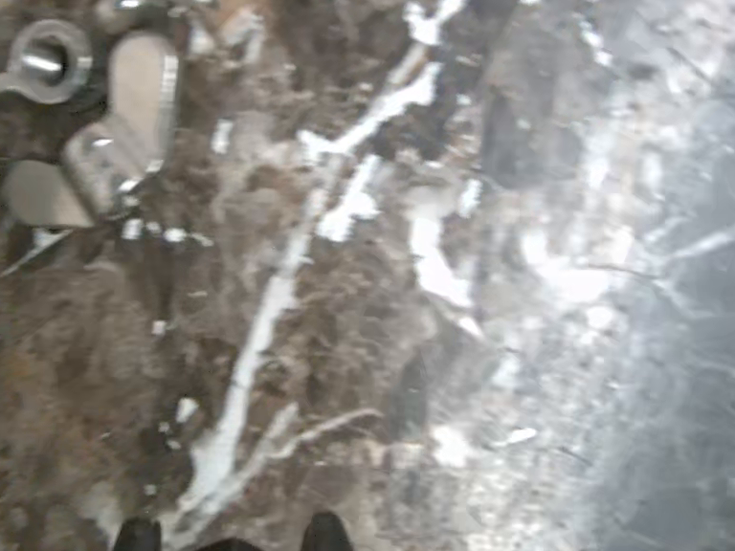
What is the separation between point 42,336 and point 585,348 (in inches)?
4.85

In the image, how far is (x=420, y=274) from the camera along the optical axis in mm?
148

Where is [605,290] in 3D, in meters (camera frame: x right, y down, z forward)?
(0.048, 0.002, 0.150)

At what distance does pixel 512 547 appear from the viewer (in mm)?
158

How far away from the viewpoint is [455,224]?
5.78 inches

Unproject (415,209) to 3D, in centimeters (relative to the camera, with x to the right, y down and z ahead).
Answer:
(0.9, -1.4, 14.6)

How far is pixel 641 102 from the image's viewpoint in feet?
0.473

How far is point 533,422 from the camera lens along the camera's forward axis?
0.154 metres

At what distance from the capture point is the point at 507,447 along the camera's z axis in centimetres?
15.5

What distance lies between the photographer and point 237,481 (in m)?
0.155

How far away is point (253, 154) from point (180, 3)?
0.121 feet

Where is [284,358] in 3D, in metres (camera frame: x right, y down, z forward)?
(-0.020, 0.017, 0.150)

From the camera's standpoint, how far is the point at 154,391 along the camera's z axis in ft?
0.495

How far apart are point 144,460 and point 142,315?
33 mm

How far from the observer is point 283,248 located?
0.480ft

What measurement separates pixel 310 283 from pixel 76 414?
0.065 m

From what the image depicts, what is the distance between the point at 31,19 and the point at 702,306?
0.522 feet

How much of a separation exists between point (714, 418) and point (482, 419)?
1.78 inches
